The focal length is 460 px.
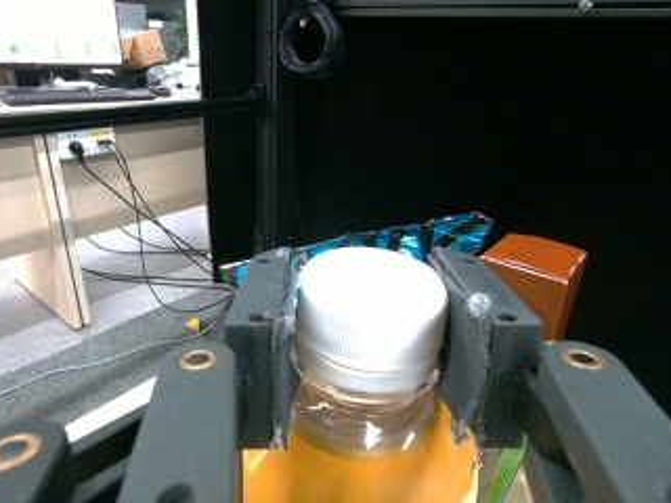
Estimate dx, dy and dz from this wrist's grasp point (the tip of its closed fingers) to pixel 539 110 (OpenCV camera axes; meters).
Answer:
(0.421, -0.304, 0.846)

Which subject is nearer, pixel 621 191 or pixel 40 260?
pixel 621 191

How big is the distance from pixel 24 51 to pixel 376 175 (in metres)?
1.203

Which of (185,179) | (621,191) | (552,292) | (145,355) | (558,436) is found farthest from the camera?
(185,179)

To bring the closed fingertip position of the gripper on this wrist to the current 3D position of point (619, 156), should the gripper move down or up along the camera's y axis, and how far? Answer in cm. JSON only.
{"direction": "up", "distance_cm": 19.6}

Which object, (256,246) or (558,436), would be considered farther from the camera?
(256,246)

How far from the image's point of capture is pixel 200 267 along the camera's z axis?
1956 mm

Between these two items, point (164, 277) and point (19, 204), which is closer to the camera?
point (19, 204)

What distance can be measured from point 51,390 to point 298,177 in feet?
3.121

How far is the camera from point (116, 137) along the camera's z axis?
1.396 metres

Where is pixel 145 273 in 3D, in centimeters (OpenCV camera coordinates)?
(-79.6, 9.2, 188.8)

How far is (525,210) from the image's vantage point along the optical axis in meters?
1.040

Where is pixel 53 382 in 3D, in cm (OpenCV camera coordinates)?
(-82.9, 38.5, 130.9)

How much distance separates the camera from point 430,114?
3.603 feet

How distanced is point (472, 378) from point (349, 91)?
3.964 feet

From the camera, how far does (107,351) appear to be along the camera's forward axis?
144.6 cm

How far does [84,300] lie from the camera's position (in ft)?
4.920

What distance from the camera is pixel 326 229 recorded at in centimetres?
140.5

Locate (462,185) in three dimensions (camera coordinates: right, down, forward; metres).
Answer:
(0.307, -0.160, 1.111)

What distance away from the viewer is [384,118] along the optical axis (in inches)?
46.01

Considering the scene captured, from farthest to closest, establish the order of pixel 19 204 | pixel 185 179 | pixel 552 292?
pixel 185 179 → pixel 19 204 → pixel 552 292

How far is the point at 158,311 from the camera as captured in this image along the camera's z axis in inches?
65.72

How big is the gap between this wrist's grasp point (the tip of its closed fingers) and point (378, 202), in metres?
1.163

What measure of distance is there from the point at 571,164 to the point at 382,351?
3.380 ft

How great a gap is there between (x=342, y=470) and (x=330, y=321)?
27mm

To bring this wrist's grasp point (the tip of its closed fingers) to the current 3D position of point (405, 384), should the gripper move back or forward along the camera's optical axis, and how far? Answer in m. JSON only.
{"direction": "back", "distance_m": 0.040}

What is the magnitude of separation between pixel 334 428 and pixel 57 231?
1536 millimetres
